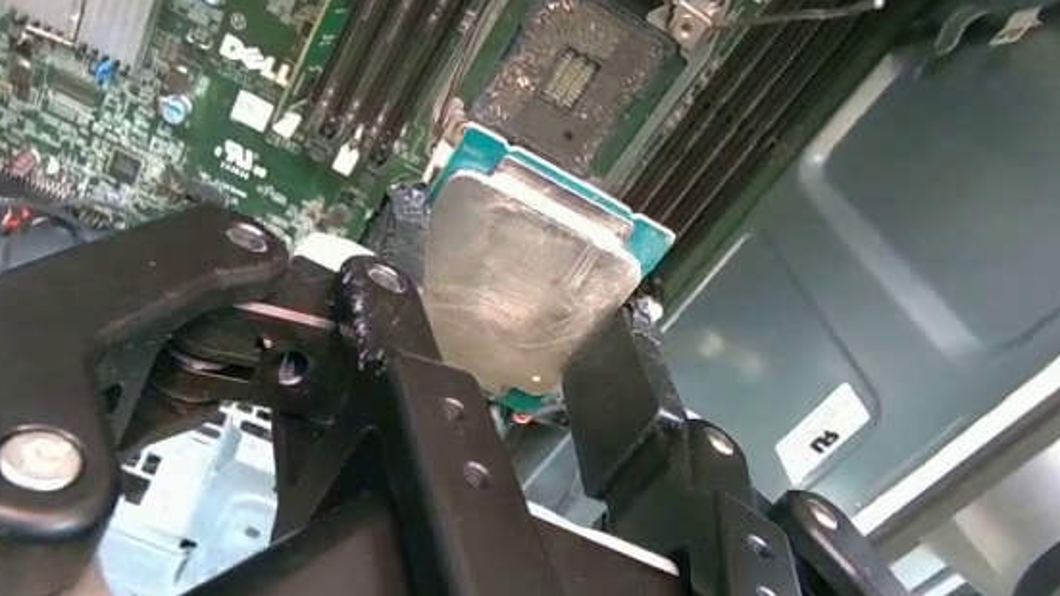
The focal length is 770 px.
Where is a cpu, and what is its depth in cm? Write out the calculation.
Position in the image: (526, 283)
Opposite edges: (427, 222), (596, 322)
Size in the image = √((596 − 427)² + (322 − 222)²) = 196 px
Actual size ≈ 3.9 cm
Distance = focal length × actual size / size in the image = 770 × 3.9 / 196 = 15.3 cm
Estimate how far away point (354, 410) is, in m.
0.094
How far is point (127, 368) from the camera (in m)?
0.083
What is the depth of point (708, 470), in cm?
11.0
